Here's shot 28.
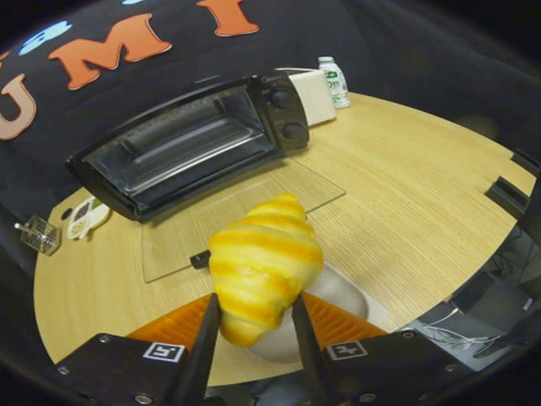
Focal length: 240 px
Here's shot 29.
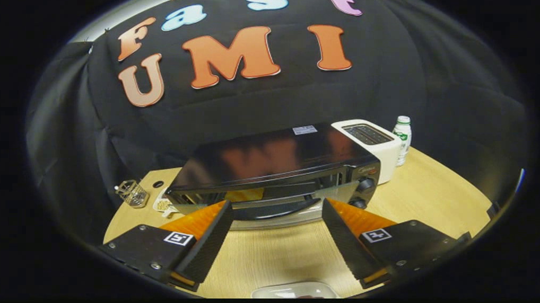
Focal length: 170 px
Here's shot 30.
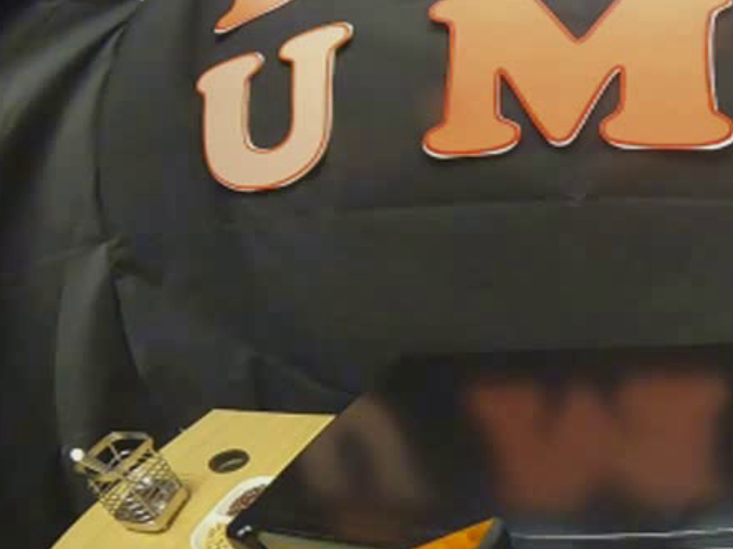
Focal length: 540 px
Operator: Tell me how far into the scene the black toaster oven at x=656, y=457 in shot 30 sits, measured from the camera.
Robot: I'd say 19.6 centimeters.
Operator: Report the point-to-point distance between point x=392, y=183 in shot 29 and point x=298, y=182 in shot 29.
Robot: Roughly 33.4 centimeters in a straight line.
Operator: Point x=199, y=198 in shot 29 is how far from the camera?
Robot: It's about 27.5 centimeters away.
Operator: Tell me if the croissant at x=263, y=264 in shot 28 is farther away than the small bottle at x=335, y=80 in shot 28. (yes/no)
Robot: No
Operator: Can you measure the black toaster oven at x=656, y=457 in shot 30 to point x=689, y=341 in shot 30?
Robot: About 49.9 centimeters, straight-line.
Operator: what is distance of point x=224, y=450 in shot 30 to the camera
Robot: 78.3 centimeters, roughly.
